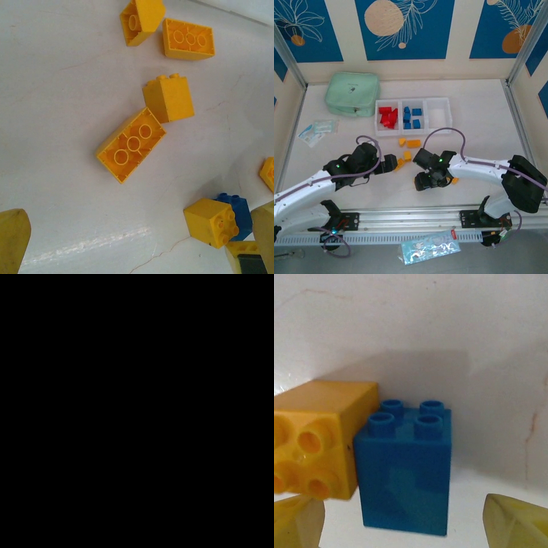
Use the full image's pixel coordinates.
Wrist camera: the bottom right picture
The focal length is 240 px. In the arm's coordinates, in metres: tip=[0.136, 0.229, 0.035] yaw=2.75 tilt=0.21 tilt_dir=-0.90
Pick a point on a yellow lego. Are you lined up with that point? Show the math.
Yellow lego: pixel (308, 448)
Spot straight below the gripper: (404, 505)
Offset right in the picture ≈ -0.027 m
Offset up in the picture ≈ 0.031 m
Picture right, in the arm's axes = (cos(yaw), sin(yaw)) = (cos(2.75), sin(2.75)) = (-0.924, 0.382)
Picture up, in the arm's axes = (-sin(yaw), cos(yaw)) = (-0.382, -0.924)
Move = offset right × picture right + offset up × picture up = -0.027 × (-0.924, 0.382) + 0.031 × (-0.382, -0.924) = (0.013, -0.039) m
Goal = tip + move = (0.136, 0.229) + (0.013, -0.039) = (0.149, 0.190) m
Distance to move = √(0.013² + (-0.039)²) = 0.041 m
Lined up (within 0.02 m)? 0.041 ≥ 0.02, so no
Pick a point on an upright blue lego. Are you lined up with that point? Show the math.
Upright blue lego: pixel (405, 468)
Spot straight below the gripper: (404, 505)
Offset right in the picture ≈ 0.002 m
Offset up in the picture ≈ 0.022 m
Picture right, in the arm's axes = (cos(yaw), sin(yaw)) = (cos(2.75), sin(2.75)) = (-0.924, 0.382)
Picture up, in the arm's axes = (-sin(yaw), cos(yaw)) = (-0.382, -0.924)
Move = offset right × picture right + offset up × picture up = 0.002 × (-0.924, 0.382) + 0.022 × (-0.382, -0.924) = (-0.010, -0.020) m
Goal = tip + move = (0.136, 0.229) + (-0.010, -0.020) = (0.126, 0.209) m
Distance to move = √((-0.010)² + (-0.020)²) = 0.022 m
Lined up (within 0.02 m)? 0.022 ≥ 0.02, so no
